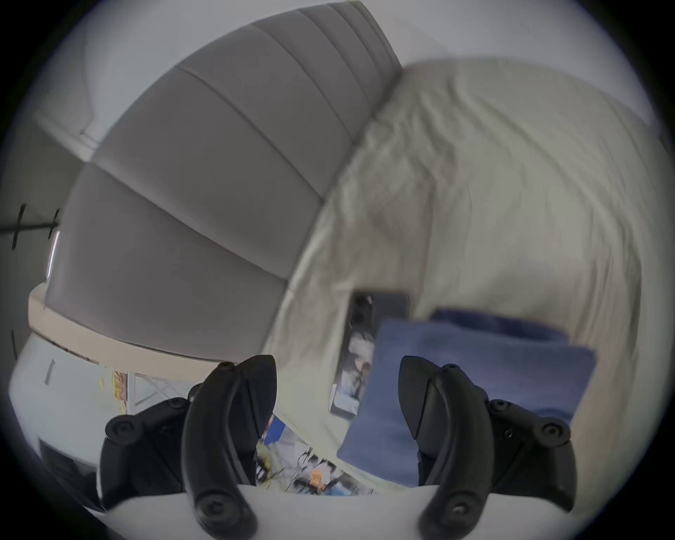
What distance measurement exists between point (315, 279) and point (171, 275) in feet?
0.676

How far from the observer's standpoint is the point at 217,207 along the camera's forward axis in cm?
21.4

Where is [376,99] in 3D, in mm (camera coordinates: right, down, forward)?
(105, -468, 407)

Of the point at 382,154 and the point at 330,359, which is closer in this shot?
the point at 330,359

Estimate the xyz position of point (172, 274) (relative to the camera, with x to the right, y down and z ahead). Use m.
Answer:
(-0.199, 0.005, 0.188)

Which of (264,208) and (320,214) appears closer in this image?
(264,208)

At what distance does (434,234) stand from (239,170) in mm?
266

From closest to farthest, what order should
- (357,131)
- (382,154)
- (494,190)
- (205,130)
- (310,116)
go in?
(205,130)
(494,190)
(310,116)
(382,154)
(357,131)

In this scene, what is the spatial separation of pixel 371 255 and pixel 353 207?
0.332ft

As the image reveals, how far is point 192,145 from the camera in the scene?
0.164 metres

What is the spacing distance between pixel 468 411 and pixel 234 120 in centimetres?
33.9

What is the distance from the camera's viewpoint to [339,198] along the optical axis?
1.145 ft

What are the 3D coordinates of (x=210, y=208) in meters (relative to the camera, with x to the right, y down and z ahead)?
(-0.158, -0.078, 0.208)

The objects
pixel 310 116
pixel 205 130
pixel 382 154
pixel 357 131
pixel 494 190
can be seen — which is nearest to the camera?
pixel 205 130

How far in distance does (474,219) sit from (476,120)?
240 millimetres

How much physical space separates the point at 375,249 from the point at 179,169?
0.891 feet

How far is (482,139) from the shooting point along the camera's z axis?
0.228 m

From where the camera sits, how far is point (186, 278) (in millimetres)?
203

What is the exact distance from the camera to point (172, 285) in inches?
7.48

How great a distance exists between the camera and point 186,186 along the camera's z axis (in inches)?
6.96

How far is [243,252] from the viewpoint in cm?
25.9

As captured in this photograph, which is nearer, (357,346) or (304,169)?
(357,346)

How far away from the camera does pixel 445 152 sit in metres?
0.261
